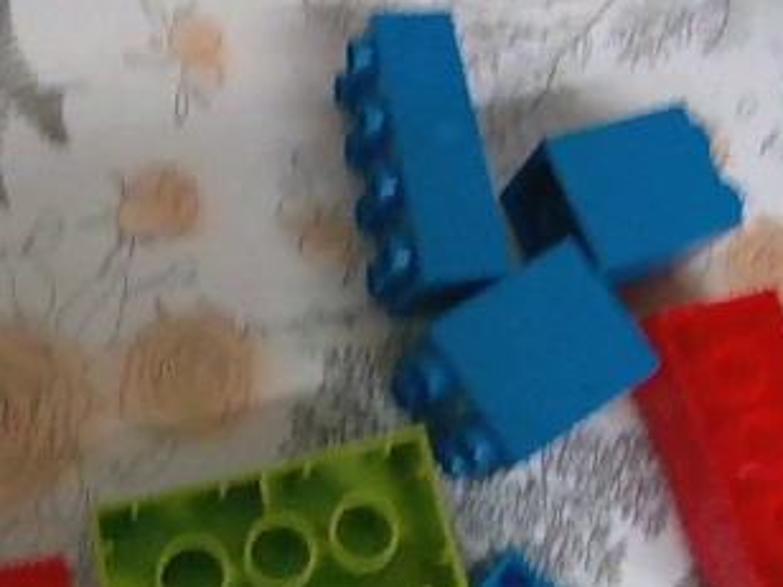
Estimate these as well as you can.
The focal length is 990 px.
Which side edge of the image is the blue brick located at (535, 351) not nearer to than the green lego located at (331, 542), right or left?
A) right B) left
B
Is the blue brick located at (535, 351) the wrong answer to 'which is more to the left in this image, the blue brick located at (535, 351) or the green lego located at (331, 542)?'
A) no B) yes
B
